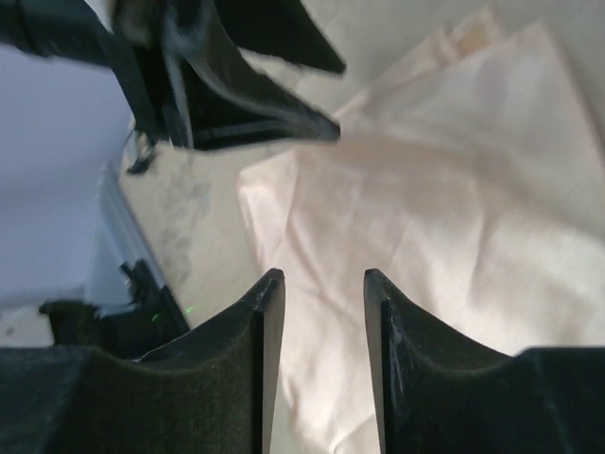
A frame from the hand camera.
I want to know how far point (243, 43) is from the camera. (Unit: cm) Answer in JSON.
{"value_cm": 21.7}
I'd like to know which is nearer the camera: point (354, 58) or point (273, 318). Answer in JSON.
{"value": "point (273, 318)"}
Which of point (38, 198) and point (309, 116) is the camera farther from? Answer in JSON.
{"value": "point (38, 198)"}
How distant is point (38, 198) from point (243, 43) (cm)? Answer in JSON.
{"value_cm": 58.7}
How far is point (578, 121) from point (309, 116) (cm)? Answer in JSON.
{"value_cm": 12.4}
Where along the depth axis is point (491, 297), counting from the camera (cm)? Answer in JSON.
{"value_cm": 21.4}
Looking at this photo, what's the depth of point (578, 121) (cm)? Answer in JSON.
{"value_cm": 17.8}
